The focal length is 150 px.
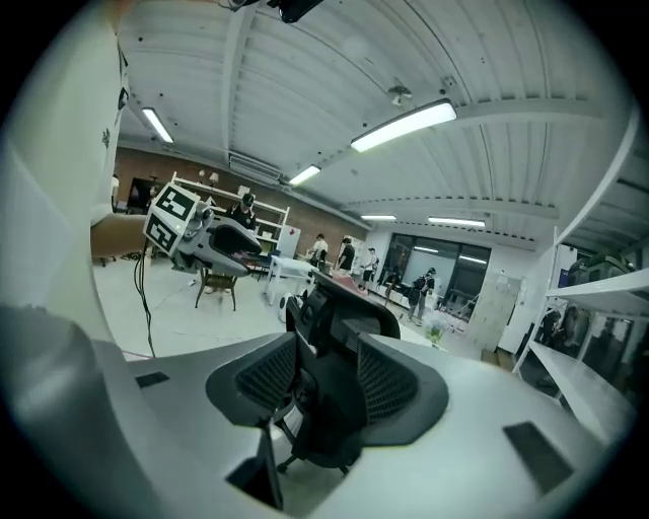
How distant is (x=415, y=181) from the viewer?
7.959ft

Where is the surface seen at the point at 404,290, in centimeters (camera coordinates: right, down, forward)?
(269.0, 108.4, 482.4)

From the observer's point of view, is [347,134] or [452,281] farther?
[452,281]

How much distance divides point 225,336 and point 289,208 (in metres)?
3.574

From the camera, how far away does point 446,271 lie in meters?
3.805

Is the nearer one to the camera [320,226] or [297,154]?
[297,154]

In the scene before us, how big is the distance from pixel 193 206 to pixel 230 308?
88.42 inches

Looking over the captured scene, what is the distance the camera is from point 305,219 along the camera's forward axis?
4880 millimetres

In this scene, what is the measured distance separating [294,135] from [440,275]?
16.481 feet

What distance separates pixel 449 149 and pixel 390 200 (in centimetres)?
226.4

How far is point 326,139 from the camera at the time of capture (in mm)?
2055

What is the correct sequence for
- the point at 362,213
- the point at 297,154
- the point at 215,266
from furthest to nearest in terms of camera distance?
the point at 362,213
the point at 297,154
the point at 215,266

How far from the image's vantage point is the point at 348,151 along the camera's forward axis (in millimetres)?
2136

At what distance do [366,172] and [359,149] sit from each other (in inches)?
50.74

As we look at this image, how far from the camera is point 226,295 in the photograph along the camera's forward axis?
7.386 ft

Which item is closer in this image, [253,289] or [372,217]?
[253,289]

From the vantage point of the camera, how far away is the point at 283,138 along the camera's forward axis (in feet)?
7.365

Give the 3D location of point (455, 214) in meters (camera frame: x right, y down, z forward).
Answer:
(2.982, -1.006, 2.807)

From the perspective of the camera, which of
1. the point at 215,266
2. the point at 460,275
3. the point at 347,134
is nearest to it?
the point at 215,266

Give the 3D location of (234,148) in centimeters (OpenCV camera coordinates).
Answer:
(-203.6, -249.4, 274.7)

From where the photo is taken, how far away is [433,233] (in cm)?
408.0

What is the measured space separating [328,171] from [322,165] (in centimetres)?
45.5

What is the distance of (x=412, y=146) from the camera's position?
1.616m
